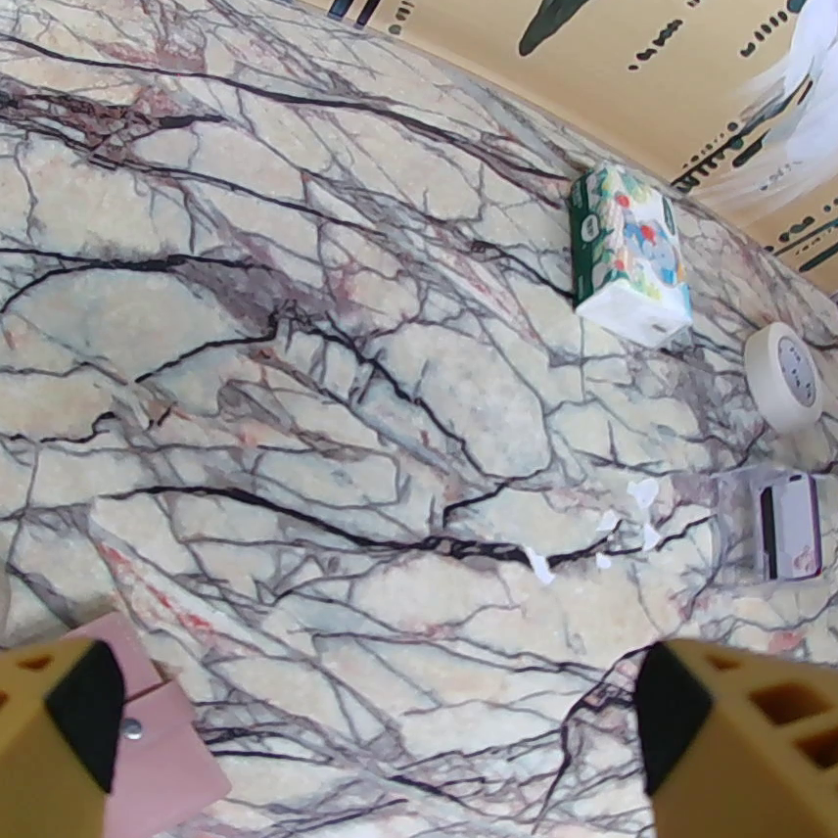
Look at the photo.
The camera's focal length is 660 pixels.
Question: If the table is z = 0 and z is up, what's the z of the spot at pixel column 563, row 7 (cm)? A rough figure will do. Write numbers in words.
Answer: Ten centimetres.

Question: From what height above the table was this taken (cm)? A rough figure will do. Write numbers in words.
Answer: Thirty-three centimetres.

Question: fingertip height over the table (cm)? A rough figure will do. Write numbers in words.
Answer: Twenty-four centimetres.

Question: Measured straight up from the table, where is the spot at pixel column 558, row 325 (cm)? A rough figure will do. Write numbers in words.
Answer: Zero centimetres.

